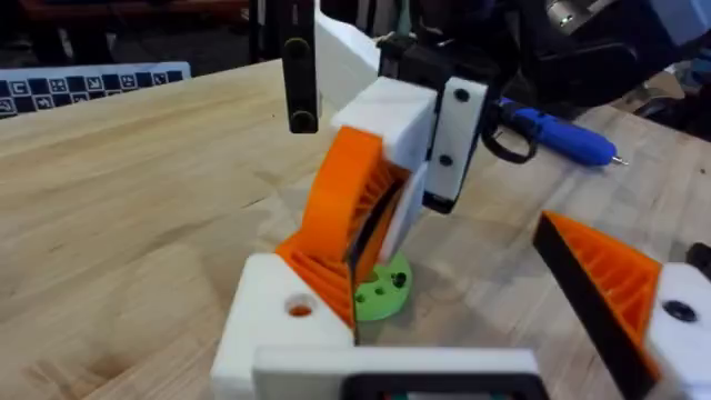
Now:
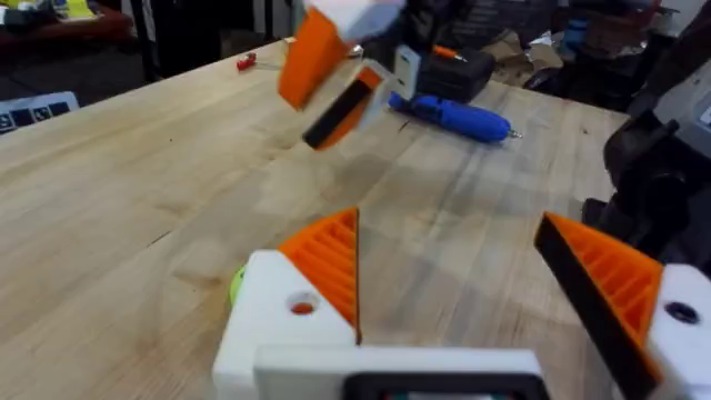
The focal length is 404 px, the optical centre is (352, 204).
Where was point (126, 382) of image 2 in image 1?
[212, 322]
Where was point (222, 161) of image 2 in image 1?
[317, 142]
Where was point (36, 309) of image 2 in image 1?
[147, 243]
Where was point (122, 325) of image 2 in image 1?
[214, 271]
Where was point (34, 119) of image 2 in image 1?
[153, 82]
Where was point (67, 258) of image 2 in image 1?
[175, 205]
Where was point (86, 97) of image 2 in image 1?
[198, 68]
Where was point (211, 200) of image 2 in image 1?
[303, 176]
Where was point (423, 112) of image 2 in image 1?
[522, 124]
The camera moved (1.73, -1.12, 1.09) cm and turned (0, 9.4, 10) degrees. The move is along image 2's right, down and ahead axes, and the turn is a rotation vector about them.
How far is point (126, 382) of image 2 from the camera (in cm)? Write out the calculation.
In image 1: (212, 322)
Lens distortion: small
Without the rotation = (212, 322) rotated by (0, -9.4, -10) degrees = (158, 360)
Parallax in x = 158 - 126 = 32 px
Pixels from centre = 158 - 352 = -194 px
Depth = (focal length · move right - pixels from centre · move ahead) / parallax = (404 · 1.73 - (-194) · 1.09) / 32 = (698.92 - (-211.46)) / 32 = 910.38 / 32 = 28.4 cm
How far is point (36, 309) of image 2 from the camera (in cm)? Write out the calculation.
In image 1: (147, 243)
Lens distortion: small
Without the rotation = (147, 243) rotated by (0, -9.4, -10) degrees = (67, 292)
Parallax in x = 67 - 36 = 31 px
Pixels from centre = 67 - 352 = -285 px
Depth = (focal length · move right - pixels from centre · move ahead) / parallax = (404 · 1.73 - (-285) · 1.09) / 31 = (698.92 - (-310.65)) / 31 = 1009.57 / 31 = 32.6 cm
